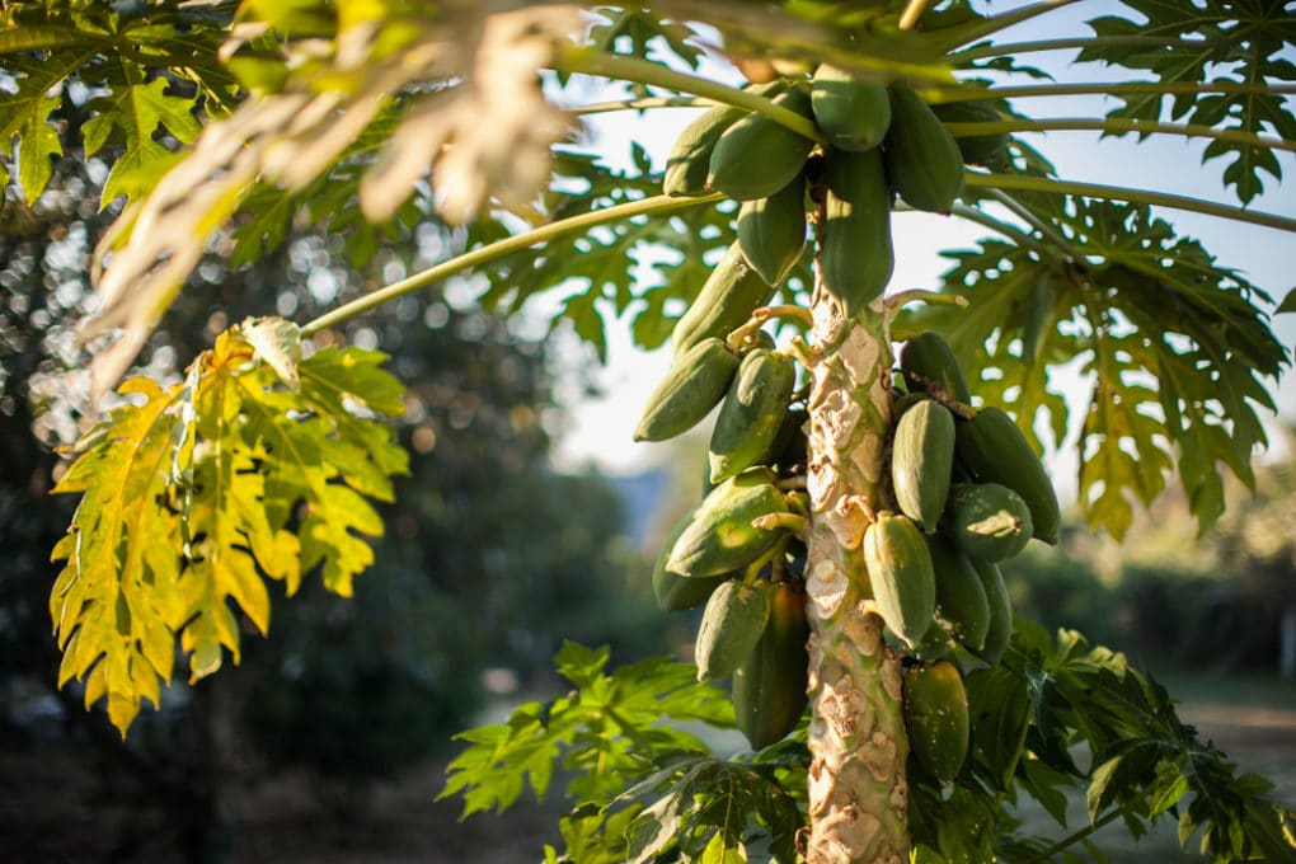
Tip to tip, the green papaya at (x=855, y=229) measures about 0.6ft.
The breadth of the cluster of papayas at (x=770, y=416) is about 1.4ft.
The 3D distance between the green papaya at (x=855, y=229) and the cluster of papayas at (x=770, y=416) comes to 0.8ft.
